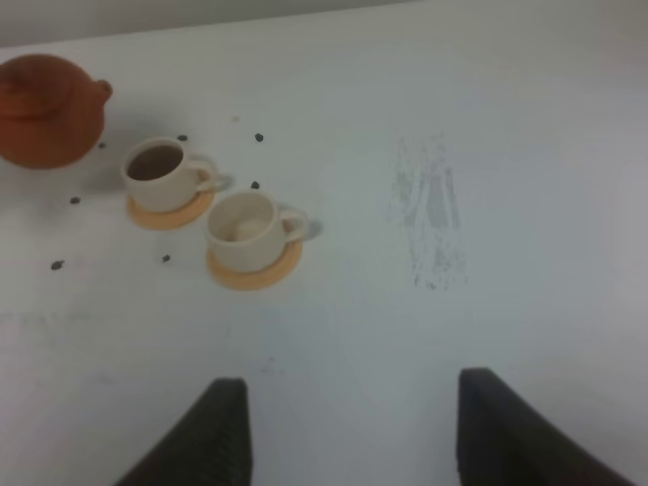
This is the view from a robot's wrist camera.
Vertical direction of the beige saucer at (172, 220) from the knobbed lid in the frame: down
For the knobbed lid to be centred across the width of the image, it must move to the right.
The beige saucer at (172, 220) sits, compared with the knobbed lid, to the right in the photo.
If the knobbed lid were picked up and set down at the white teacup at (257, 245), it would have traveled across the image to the right.
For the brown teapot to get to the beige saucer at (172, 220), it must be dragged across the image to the right.
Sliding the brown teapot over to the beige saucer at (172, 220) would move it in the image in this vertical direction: down.
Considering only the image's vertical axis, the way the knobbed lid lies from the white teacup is up.
